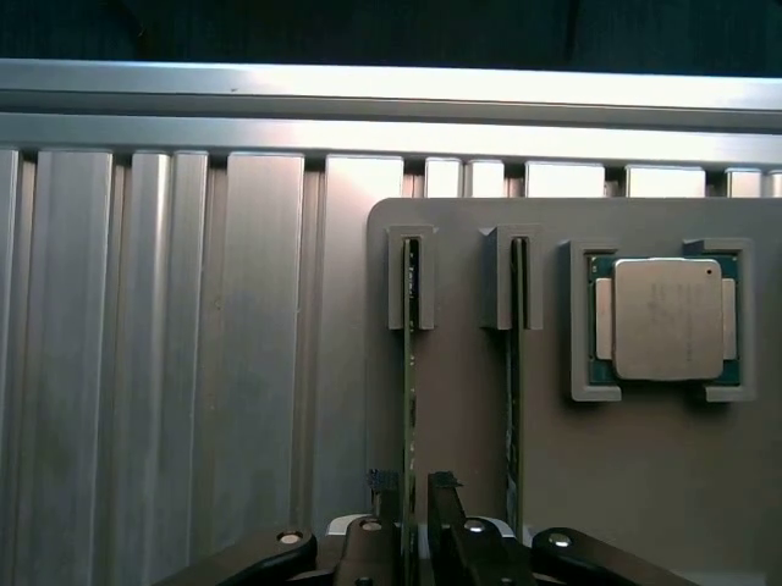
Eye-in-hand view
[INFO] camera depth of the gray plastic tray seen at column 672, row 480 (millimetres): 179
